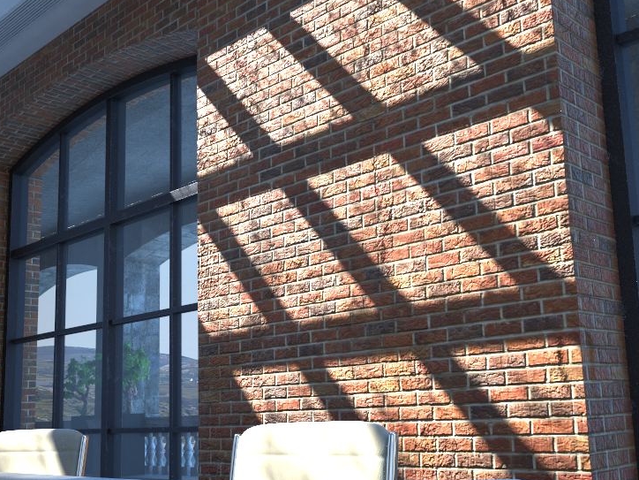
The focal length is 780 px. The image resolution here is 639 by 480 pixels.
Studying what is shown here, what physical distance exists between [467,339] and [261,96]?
6.46ft

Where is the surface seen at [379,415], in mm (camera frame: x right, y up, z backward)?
(273, -807, -3551)

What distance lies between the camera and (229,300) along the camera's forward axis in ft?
14.6

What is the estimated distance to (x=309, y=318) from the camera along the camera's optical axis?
3966 millimetres

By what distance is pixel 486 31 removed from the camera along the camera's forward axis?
340 centimetres

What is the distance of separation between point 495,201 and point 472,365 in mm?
691

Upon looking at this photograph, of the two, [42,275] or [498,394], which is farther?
[42,275]

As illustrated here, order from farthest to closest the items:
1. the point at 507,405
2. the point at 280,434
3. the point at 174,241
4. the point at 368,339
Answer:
the point at 174,241 → the point at 368,339 → the point at 507,405 → the point at 280,434

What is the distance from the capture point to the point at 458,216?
3.38m

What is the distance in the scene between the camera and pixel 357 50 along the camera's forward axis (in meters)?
3.96

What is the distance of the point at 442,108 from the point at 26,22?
4.11 metres

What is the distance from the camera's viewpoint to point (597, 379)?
2.94 metres

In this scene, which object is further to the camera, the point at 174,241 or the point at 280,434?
the point at 174,241

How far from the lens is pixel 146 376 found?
5.84 meters

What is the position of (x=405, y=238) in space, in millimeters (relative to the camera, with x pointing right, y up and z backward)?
(396, 8, -3578)

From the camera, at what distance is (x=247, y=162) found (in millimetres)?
4496

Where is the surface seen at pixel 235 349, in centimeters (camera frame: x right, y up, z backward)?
(-47, -61, -436)

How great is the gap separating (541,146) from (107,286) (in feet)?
13.5

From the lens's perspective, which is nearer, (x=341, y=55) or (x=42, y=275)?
(x=341, y=55)

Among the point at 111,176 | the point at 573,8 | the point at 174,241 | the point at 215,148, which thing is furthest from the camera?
the point at 111,176

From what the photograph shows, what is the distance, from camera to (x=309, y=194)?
4087 mm

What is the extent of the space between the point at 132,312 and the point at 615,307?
156 inches

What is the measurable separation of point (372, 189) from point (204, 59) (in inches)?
68.5
